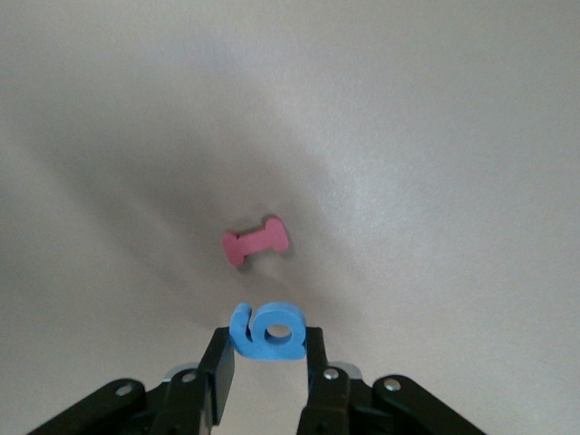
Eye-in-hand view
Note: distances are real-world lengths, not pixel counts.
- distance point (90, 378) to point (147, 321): 45 mm
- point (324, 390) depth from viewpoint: 108 mm
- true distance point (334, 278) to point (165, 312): 89 mm
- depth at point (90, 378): 184 mm
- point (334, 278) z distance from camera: 180 mm
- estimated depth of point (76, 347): 182 mm
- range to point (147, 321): 180 mm
